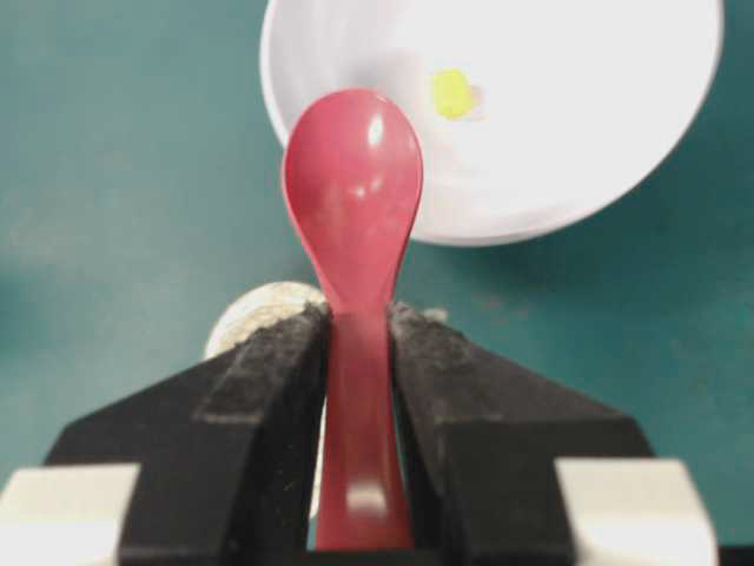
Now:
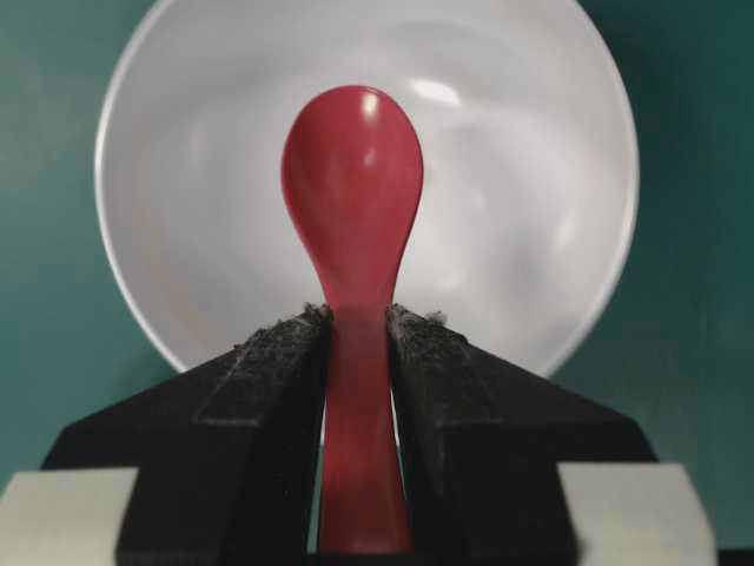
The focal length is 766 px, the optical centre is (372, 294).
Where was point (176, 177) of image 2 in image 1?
[313, 72]
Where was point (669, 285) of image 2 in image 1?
[753, 195]
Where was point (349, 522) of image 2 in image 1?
moved
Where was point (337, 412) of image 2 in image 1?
moved
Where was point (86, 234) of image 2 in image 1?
[224, 161]
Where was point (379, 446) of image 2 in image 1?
moved
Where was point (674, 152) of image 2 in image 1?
[744, 86]
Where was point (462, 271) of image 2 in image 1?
[557, 162]
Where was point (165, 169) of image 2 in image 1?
[306, 62]
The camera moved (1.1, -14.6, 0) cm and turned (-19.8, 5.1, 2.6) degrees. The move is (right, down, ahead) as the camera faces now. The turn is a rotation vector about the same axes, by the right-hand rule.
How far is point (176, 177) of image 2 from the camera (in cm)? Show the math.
In image 1: (313, 72)
Lens distortion: small
Corrected for the turn = (313, 72) rotated by (19.8, -5.1, -2.6) degrees = (206, -262)
Parallax in y = -262 − 177 = -439 px
Pixels from centre = -262 − 294 = -556 px
Depth = (focal length × move down − pixels from centre × move ahead) ÷ parallax = (766 × (-14.6) − (-556) × 0) ÷ (-439) = (-11183.6 − 0) ÷ (-439) = -11183.6 ÷ (-439) = 25.5 cm
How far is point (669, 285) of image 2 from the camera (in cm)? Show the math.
In image 1: (753, 195)
Lens distortion: small
Corrected for the turn = (753, 195) rotated by (19.8, -5.1, -2.6) degrees = (698, -106)
Parallax in y = -106 − 285 = -391 px
Pixels from centre = -106 − 294 = -400 px
Depth = (focal length × move down − pixels from centre × move ahead) ÷ parallax = (766 × (-14.6) − (-400) × 0) ÷ (-391) = (-11183.6 − 0) ÷ (-391) = -11183.6 ÷ (-391) = 28.6 cm
